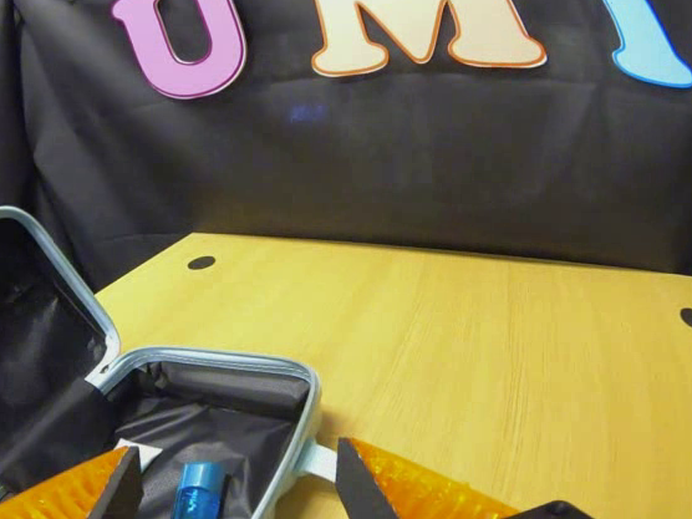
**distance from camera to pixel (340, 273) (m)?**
0.644

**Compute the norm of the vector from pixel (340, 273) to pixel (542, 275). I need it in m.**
0.338

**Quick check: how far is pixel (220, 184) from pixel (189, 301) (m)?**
0.282

